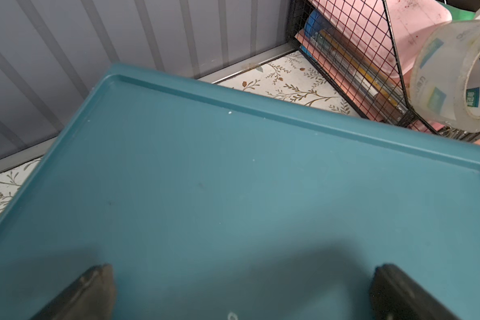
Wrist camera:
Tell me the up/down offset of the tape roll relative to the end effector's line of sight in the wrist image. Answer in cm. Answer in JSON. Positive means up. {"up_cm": 1.2}
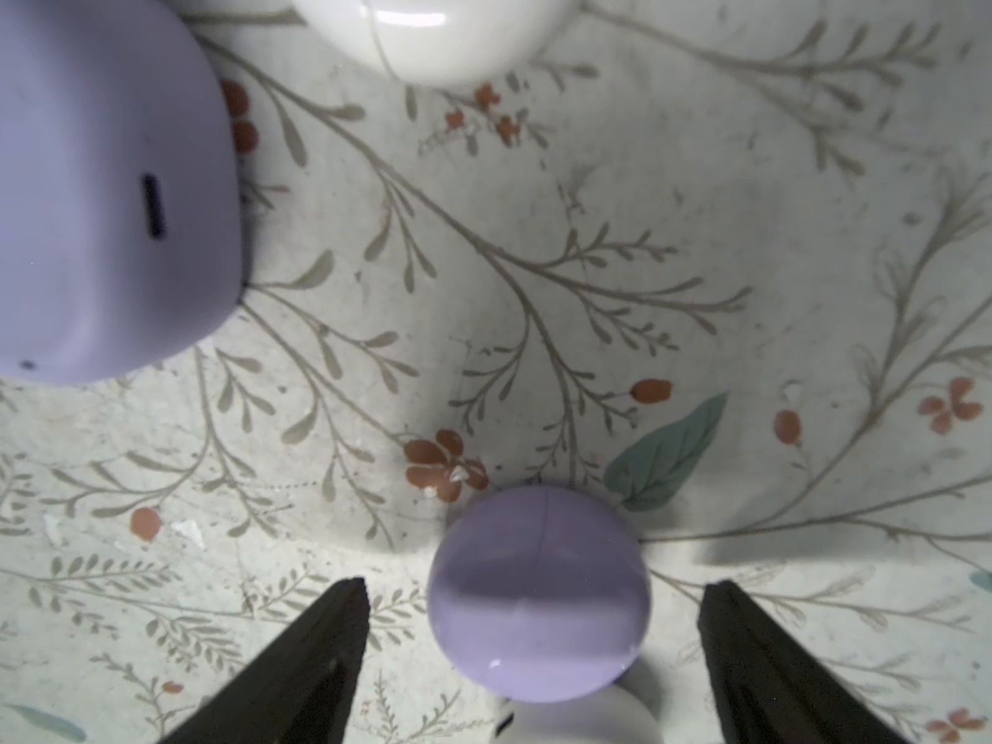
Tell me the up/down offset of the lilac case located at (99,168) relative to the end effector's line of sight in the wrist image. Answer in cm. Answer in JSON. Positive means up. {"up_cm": 8.5}
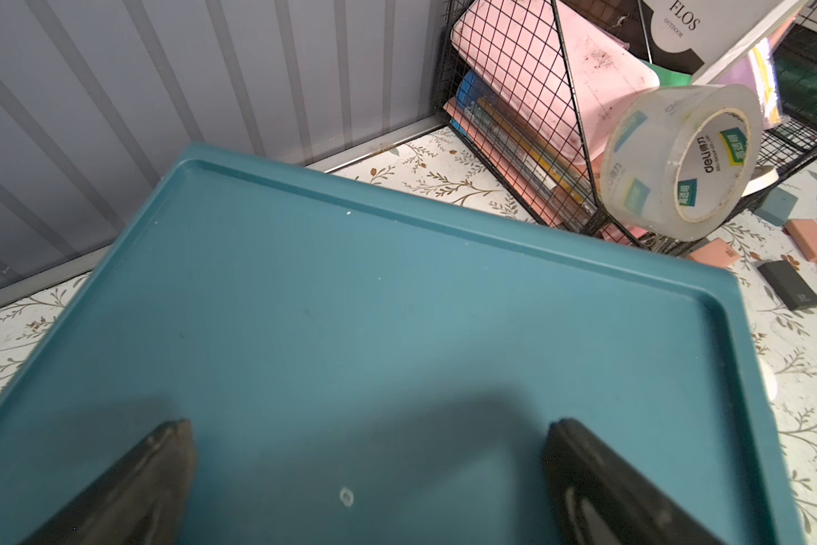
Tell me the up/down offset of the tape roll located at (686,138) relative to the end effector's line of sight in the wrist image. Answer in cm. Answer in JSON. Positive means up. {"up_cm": 2.4}
